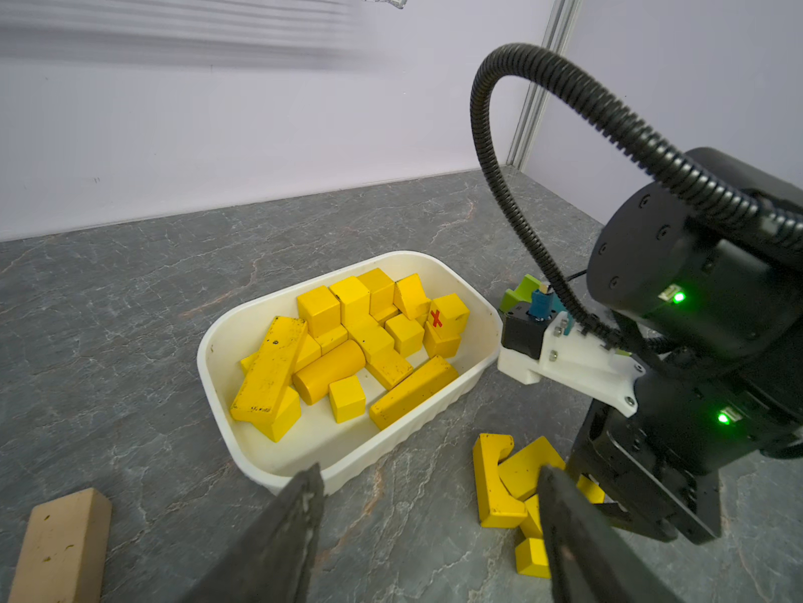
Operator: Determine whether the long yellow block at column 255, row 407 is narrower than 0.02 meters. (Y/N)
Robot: N
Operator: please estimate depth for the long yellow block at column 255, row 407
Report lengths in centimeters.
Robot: 25.0 centimeters
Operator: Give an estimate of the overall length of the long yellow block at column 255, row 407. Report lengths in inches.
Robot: 3.5 inches
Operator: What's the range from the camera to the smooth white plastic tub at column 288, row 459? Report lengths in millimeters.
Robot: 272 millimeters
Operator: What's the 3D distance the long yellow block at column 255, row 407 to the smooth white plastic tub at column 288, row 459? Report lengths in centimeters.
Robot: 5.3 centimeters
